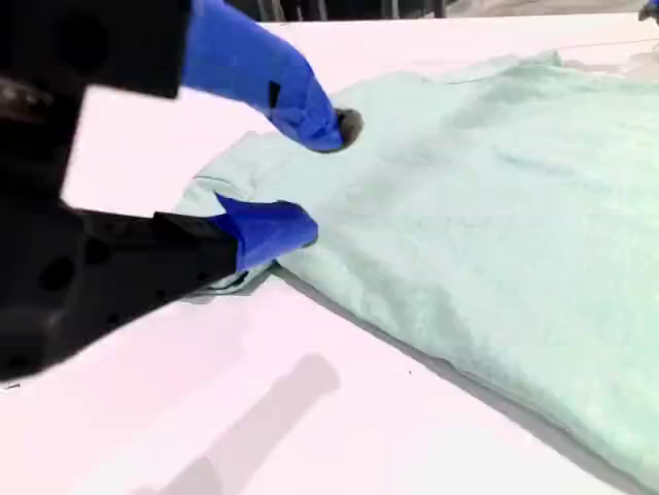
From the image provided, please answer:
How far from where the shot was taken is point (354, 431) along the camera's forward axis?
12.3cm

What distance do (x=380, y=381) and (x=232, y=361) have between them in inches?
2.02

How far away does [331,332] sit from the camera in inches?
6.04

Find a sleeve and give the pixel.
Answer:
[221, 180]

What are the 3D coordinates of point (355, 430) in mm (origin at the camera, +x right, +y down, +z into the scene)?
(1, 58, 123)

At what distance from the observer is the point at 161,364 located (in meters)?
0.154

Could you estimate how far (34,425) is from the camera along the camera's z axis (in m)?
0.142

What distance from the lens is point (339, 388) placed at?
134 millimetres

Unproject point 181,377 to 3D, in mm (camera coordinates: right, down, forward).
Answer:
(-56, 50, 148)

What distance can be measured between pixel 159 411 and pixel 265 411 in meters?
0.034

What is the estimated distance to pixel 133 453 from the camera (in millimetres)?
128

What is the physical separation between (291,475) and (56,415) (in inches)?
3.28

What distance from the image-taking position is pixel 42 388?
154mm

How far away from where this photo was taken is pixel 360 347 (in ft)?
0.480

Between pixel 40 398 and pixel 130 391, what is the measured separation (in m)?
0.031
